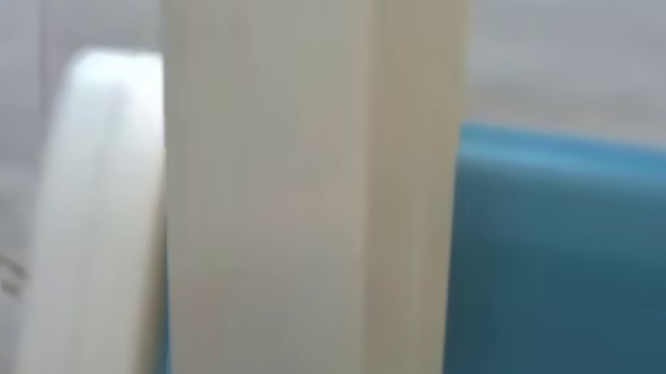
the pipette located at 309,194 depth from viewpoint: 2 inches
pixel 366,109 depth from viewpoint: 2 inches
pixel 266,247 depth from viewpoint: 2 inches
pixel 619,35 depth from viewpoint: 14 inches
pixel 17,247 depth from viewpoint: 15 inches
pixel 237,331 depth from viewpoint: 2 inches
